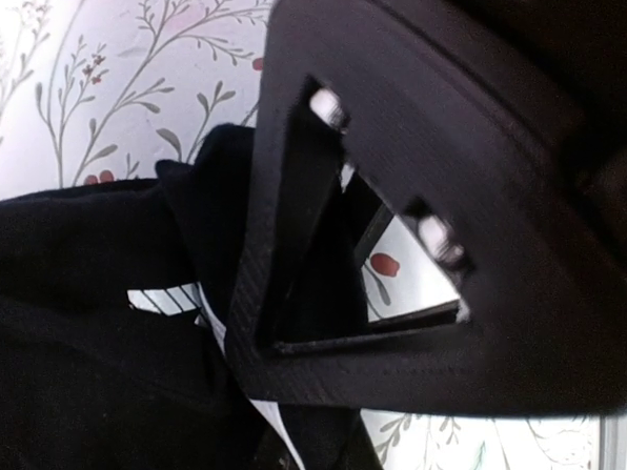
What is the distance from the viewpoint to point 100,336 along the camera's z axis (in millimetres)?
80

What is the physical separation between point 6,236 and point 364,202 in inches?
3.87

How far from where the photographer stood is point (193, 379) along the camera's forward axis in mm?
84

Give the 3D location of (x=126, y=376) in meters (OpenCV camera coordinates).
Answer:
(-0.049, 0.037, 0.080)

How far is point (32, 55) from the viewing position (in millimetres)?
94

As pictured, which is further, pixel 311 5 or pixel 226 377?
pixel 226 377

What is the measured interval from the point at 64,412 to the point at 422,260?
0.121m

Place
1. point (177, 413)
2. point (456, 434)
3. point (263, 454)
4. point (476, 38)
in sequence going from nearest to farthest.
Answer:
point (476, 38), point (263, 454), point (177, 413), point (456, 434)

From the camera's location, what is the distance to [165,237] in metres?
0.090

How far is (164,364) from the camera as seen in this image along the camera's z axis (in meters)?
0.083

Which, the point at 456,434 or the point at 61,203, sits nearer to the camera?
the point at 61,203

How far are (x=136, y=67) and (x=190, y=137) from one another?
1.37 inches

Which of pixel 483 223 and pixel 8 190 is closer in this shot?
pixel 483 223

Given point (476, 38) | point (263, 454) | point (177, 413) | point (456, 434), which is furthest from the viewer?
point (456, 434)

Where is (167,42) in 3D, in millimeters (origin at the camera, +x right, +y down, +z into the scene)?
(-52, -68, 108)

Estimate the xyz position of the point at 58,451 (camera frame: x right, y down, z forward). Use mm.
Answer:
(-71, 61, 70)

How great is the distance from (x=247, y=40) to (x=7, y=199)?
99 mm

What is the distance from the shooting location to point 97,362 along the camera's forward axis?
7.9cm

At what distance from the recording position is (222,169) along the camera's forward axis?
88 millimetres

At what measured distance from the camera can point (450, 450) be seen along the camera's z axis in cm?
11.0

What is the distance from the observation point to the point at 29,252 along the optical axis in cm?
7.8

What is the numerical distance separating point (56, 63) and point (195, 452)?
0.449 feet

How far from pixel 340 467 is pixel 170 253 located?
0.067 m
